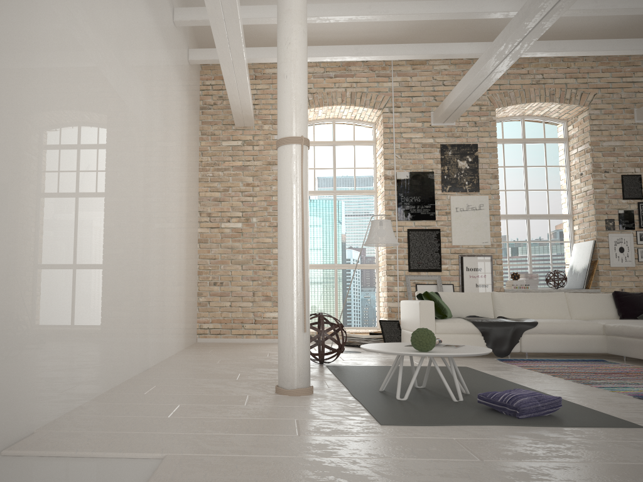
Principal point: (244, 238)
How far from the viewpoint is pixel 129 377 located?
4.84 meters

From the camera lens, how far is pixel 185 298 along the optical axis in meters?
7.79

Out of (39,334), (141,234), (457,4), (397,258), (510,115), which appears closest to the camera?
(39,334)

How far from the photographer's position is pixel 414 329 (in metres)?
6.92

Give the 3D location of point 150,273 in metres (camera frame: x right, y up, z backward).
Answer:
(-0.95, -0.36, -5.64)

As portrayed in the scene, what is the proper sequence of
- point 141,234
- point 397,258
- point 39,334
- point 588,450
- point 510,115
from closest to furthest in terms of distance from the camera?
1. point 588,450
2. point 39,334
3. point 141,234
4. point 397,258
5. point 510,115

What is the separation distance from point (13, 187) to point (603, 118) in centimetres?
930

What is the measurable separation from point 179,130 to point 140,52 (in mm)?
2128

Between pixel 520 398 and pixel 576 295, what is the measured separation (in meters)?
4.89

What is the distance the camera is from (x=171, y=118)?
6806 mm

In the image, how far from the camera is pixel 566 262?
9323mm

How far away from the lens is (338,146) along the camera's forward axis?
32.0 feet

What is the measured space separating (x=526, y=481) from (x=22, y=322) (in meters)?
2.35

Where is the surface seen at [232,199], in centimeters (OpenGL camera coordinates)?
(-19, 62, -906)

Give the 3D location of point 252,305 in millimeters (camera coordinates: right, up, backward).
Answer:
(123, -1076, -8872)

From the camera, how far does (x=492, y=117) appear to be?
895 centimetres

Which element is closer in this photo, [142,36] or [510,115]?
[142,36]

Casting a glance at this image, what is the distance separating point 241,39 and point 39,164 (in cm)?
370

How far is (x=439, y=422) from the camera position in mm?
3129

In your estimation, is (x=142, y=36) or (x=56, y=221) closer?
(x=56, y=221)

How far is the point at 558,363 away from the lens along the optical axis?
603cm

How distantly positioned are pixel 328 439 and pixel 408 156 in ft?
22.8

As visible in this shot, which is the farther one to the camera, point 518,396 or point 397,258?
point 397,258
